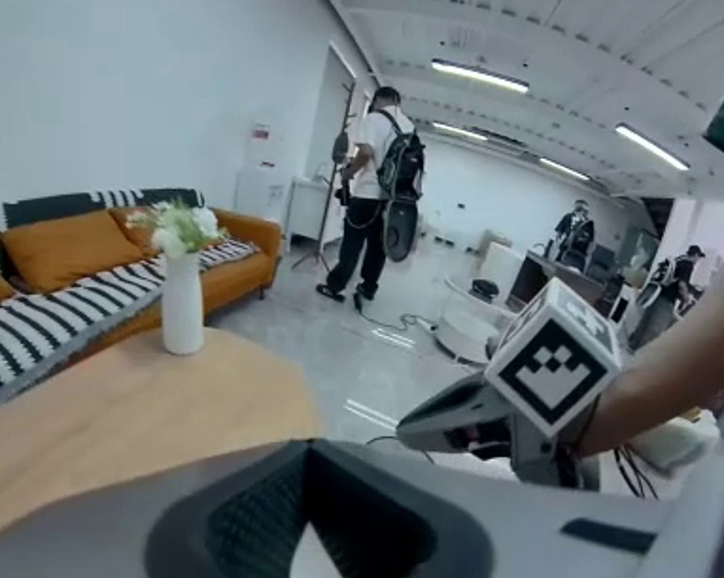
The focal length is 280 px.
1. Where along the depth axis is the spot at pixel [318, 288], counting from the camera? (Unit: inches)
87.7 in
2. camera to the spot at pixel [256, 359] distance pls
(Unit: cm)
60.2 cm
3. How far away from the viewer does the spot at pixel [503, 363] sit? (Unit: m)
0.178 m
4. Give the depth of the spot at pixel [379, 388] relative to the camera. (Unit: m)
1.336 m
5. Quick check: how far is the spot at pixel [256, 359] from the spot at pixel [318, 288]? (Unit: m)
1.636 m
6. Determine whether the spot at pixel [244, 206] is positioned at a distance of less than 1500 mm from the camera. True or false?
false
